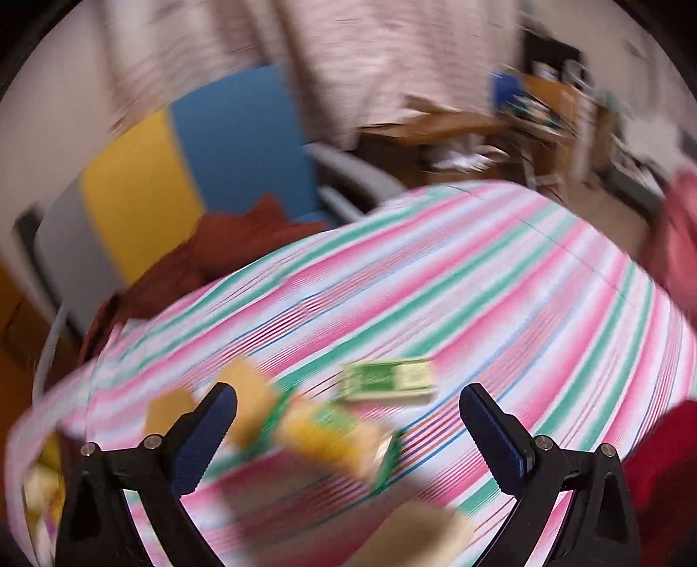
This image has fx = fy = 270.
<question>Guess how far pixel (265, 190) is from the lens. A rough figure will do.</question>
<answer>~77 centimeters.</answer>
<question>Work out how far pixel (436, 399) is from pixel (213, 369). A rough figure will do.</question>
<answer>~24 centimeters.</answer>
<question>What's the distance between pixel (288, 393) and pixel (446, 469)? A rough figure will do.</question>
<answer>~15 centimeters.</answer>
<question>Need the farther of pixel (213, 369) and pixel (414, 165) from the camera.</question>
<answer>Pixel (414, 165).</answer>
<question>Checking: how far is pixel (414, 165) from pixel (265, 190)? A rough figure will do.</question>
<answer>~48 centimeters.</answer>
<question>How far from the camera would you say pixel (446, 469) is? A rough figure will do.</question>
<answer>~17 centimeters.</answer>
